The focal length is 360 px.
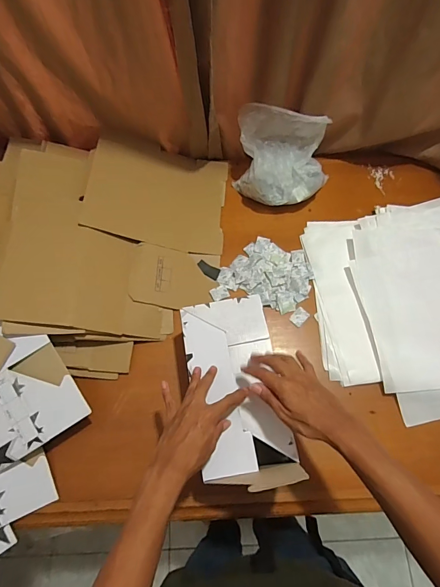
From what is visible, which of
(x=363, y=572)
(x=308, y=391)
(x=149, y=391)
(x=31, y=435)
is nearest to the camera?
(x=308, y=391)

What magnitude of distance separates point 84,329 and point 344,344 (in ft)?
1.663

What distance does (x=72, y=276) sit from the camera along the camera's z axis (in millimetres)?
711

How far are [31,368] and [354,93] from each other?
0.830 metres

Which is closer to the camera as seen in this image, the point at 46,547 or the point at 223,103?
the point at 223,103

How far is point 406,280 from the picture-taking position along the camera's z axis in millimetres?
763

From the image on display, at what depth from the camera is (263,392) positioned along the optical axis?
0.509m

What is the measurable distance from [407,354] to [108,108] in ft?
2.596

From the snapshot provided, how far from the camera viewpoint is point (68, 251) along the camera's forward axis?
723 millimetres

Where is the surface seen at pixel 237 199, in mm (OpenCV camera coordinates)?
(43, -228, 874)

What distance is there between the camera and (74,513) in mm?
626

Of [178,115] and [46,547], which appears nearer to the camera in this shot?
[178,115]

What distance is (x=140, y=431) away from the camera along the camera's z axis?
0.687m

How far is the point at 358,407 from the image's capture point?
68.6cm

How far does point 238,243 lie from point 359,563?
3.875ft

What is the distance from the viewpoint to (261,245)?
81.1 centimetres

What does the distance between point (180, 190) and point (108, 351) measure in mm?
413

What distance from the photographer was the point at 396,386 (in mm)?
682

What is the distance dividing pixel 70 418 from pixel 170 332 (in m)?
0.242

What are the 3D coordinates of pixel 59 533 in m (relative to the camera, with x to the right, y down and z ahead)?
(-0.584, 0.873, 1.307)

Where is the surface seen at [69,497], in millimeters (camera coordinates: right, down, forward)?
(-268, 363, 641)

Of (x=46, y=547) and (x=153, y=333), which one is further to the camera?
(x=46, y=547)

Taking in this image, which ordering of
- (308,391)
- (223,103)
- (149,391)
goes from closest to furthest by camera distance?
(308,391) → (149,391) → (223,103)
